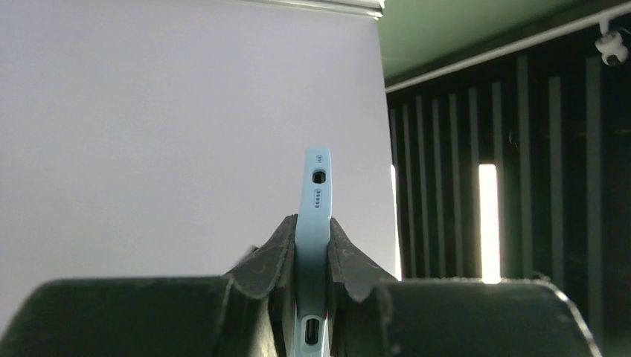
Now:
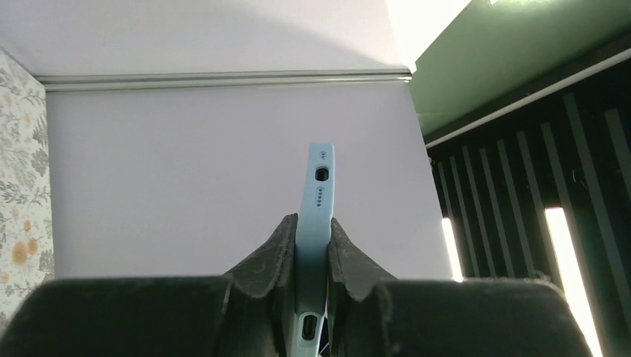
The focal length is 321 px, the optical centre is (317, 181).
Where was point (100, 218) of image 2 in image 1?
[4, 138]
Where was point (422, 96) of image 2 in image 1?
[388, 39]
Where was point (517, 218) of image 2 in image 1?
[455, 170]
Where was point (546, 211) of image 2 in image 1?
[480, 166]
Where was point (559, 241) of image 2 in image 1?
[486, 194]
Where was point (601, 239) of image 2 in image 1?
[520, 195]
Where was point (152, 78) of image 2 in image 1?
out of view
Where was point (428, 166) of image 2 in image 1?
[385, 114]
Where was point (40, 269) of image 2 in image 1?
out of view
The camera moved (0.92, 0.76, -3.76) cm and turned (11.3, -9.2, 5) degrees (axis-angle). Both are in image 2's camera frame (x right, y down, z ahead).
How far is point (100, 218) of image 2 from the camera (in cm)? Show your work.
Match in image 1: (4, 138)
Lens distortion: small
Corrected for the turn = (4, 138) rotated by (-11.3, 9.2, -5) degrees = (92, 225)
Parallax in x = 92 - 100 = -8 px, too small to triangulate
Estimated depth ≈ 70.0 cm
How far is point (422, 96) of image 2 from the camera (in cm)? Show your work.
Match in image 1: (388, 39)
Lens distortion: small
Corrected for the turn = (388, 39) rotated by (-11.3, 9.2, -5) degrees = (428, 97)
Parallax in x = 428 - 422 = 6 px, too small to triangulate
Estimated depth ≈ 170.4 cm
